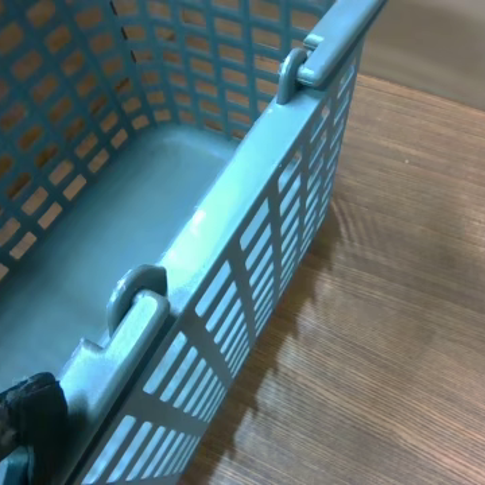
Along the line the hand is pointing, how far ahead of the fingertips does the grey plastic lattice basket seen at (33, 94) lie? roughly 11.7 inches
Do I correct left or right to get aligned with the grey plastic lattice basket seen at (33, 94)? left
